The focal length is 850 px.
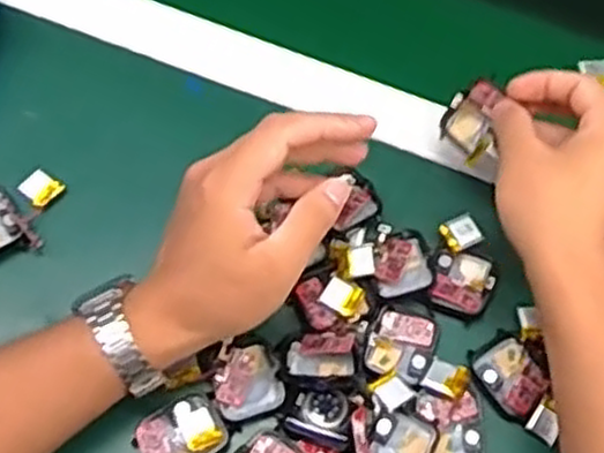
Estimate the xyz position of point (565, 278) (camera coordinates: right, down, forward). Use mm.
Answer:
(128, 25, 409)

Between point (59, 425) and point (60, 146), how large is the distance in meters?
0.187

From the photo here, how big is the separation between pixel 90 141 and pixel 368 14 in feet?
0.731

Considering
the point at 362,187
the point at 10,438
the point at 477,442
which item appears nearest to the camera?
the point at 10,438

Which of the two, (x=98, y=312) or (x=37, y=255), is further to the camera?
(x=37, y=255)

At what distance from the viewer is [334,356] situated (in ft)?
1.547

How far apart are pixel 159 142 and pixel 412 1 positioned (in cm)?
21.6

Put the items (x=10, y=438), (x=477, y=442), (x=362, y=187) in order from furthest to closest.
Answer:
1. (x=362, y=187)
2. (x=477, y=442)
3. (x=10, y=438)

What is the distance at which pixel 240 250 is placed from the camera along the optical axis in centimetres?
40.7

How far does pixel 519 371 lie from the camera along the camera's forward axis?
47.1 cm

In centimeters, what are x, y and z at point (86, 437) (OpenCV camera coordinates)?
(-11.4, 11.1, 45.4)

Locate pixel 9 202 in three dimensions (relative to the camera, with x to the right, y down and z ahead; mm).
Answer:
(-171, -14, 508)

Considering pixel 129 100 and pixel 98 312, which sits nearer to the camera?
pixel 98 312

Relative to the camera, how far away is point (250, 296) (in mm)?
412

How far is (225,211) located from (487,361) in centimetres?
17.8

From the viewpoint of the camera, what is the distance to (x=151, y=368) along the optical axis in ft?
1.384

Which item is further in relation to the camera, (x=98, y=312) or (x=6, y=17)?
(x=6, y=17)

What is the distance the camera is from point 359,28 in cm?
62.6

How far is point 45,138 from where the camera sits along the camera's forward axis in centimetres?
52.9

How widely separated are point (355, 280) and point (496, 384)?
97 millimetres

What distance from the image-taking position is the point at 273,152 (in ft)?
1.314

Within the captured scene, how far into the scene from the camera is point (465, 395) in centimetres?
46.3

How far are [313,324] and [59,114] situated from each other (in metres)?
0.207
